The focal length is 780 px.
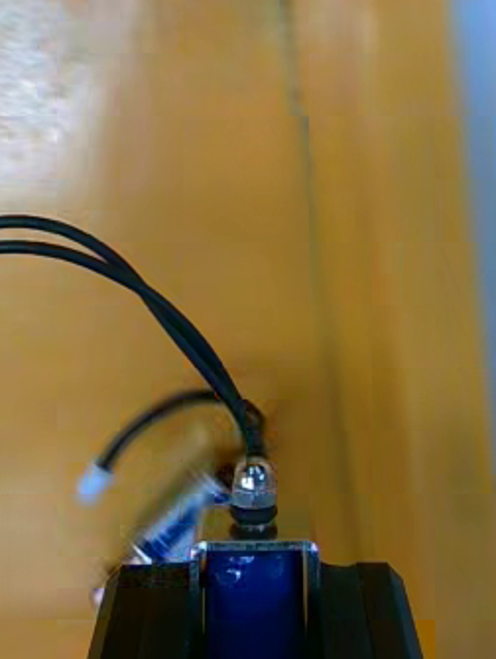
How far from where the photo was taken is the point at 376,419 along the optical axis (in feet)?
0.558

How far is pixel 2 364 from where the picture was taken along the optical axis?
0.204m

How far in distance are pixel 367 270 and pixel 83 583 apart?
129 mm

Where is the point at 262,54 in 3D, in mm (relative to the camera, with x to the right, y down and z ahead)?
(4, -68, 185)

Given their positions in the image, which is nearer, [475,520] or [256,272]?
[475,520]

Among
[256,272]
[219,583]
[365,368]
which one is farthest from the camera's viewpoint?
[256,272]

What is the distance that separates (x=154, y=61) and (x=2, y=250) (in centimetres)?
6.1

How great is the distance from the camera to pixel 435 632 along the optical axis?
6.06 inches

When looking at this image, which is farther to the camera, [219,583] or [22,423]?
[22,423]

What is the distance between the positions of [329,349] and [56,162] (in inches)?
3.37

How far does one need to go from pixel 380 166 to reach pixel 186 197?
76mm

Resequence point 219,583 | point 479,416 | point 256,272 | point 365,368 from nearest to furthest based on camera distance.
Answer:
point 219,583
point 479,416
point 365,368
point 256,272

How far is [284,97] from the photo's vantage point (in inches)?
7.42

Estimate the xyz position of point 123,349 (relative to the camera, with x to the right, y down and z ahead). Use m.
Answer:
(-0.032, 0.005, 0.204)

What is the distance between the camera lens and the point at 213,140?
0.191 meters

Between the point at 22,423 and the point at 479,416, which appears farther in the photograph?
the point at 22,423

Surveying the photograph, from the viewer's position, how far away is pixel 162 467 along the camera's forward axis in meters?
0.214

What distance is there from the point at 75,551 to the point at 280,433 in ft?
0.210

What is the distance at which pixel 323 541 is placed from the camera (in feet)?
0.732

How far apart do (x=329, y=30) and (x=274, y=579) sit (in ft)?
0.327

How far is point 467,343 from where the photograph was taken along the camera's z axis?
0.138 m

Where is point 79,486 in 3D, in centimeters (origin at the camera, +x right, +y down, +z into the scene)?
(-4.5, 4.1, 21.4)

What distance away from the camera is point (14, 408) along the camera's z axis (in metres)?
0.207
